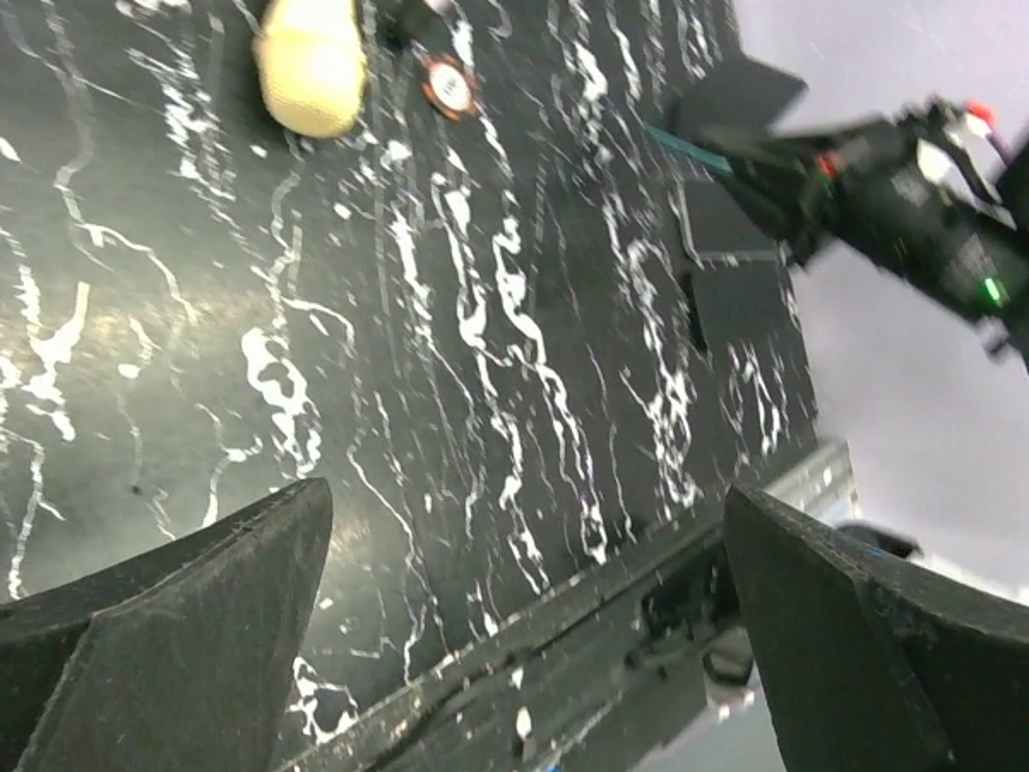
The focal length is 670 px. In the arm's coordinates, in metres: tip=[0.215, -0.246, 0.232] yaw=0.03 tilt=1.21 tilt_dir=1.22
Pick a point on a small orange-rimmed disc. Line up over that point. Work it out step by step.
Small orange-rimmed disc: pixel (447, 86)
Going straight down, the gripper lands at: (201, 515)
Gap right in the image: about 0.113 m
Gap up in the image: about 0.264 m
Image right, in the arm's axes = (cos(yaw), sin(yaw)) = (cos(0.03), sin(0.03)) = (1.000, 0.030)
Image up, in the arm's axes = (-sin(yaw), cos(yaw)) = (-0.030, 1.000)
Move = gap right * image right + gap up * image up = 0.113 * (1.000, 0.030) + 0.264 * (-0.030, 1.000) = (0.105, 0.267) m
New position = tip + move = (0.215, -0.246) + (0.105, 0.267) = (0.320, 0.021) m
Length of the move = sqrt(0.105^2 + 0.267^2) = 0.287 m
Lined up before the move (within 0.02 m)? 0.287 >= 0.02, so no
